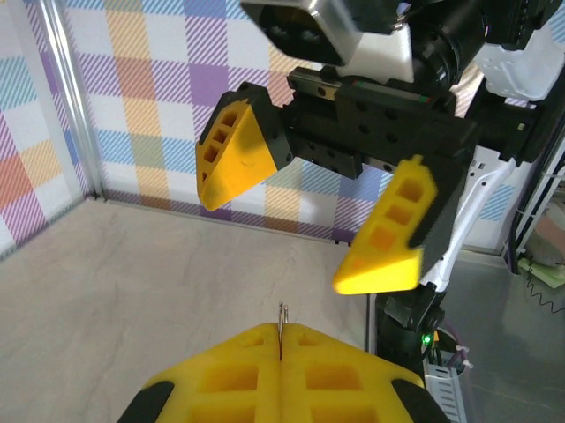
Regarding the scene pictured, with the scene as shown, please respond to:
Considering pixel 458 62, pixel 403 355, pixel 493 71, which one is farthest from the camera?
pixel 403 355

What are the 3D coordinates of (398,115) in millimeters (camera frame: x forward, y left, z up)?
(160, -56, 45)

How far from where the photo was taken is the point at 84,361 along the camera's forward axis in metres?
0.510

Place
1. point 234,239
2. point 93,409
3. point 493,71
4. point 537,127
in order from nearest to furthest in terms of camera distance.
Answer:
1. point 493,71
2. point 537,127
3. point 93,409
4. point 234,239

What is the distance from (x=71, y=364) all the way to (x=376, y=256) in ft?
1.775

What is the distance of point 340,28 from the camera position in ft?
0.414

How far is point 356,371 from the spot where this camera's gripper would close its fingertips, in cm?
2.9

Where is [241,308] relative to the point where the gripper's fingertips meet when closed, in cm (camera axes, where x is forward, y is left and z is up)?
(51.8, 6.4, -13.5)

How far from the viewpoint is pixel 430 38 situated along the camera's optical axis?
19.5cm

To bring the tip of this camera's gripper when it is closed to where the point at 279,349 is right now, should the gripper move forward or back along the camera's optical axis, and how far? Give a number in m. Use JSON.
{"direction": "back", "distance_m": 0.017}

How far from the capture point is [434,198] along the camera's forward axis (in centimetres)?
13.7

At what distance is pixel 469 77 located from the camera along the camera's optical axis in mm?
477

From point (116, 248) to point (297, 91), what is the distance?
64.2 centimetres

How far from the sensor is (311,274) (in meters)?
0.692

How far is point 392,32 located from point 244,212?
764mm

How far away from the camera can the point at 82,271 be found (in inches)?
26.24

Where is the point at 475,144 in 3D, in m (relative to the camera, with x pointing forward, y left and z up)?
(0.143, -0.082, 0.028)

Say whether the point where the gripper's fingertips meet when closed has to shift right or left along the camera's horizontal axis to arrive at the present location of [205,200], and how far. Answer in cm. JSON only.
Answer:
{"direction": "left", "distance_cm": 4.2}

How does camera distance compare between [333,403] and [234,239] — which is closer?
[333,403]

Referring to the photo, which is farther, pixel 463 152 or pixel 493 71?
pixel 493 71

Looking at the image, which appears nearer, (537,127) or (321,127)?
(321,127)

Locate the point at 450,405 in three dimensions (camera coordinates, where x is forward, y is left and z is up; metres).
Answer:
(0.480, -0.242, -0.271)

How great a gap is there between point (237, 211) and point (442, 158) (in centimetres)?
77.3

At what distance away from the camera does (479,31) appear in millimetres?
215

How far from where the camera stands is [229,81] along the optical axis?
0.726 metres

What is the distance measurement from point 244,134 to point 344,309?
49.2 cm

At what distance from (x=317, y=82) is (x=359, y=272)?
0.112 m
